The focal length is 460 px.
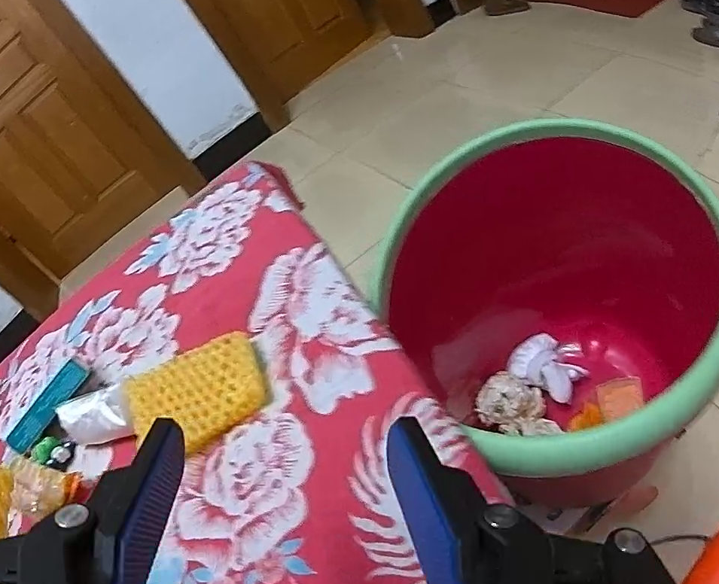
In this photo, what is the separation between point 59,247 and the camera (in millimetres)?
1835

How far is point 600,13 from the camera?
1.55m

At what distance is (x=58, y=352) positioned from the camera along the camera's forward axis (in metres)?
0.38

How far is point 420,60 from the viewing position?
1815mm

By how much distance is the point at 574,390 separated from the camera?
1.388 ft

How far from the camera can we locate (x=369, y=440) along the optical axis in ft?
0.67

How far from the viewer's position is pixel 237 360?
252mm

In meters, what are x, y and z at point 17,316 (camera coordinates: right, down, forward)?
(-1.494, 0.097, 1.633)

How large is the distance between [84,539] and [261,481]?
156 millimetres

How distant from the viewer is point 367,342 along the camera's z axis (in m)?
0.24

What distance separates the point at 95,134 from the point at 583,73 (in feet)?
6.27

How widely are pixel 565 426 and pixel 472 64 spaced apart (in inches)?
63.00

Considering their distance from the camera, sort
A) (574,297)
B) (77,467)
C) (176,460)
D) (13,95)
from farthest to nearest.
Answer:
(13,95) > (574,297) > (77,467) > (176,460)

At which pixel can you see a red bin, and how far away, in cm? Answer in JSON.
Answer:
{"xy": [568, 269], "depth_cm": 39.9}

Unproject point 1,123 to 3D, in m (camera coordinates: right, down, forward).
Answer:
(-1.469, -0.750, 1.421)

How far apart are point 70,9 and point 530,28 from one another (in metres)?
1.82

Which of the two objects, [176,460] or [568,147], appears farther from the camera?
[568,147]

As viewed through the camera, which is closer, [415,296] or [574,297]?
[415,296]
